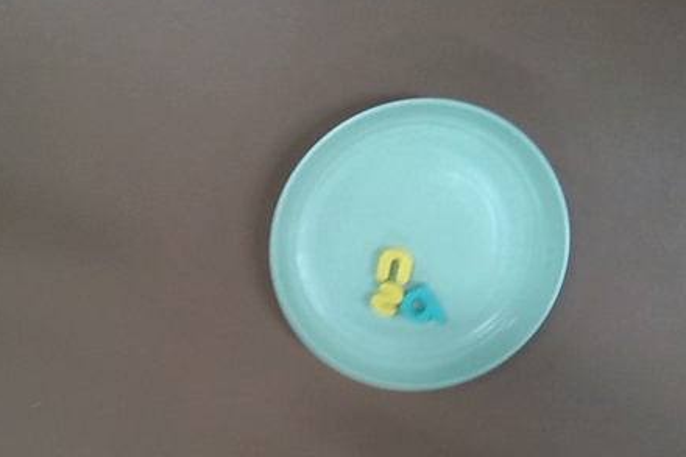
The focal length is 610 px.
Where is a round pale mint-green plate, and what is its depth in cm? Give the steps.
Pixel: (437, 178)
Edge pixels: (270, 244), (568, 244)
Apparent size = 568 − 270 = 298 px
Physical size ≈ 19.6 cm
Distance from the camera = focal length × physical size / apparent size = 610 × 19.6 / 298 = 40.1 cm
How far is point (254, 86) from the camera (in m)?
0.404
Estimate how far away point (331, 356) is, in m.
0.437
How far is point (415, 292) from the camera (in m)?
0.425
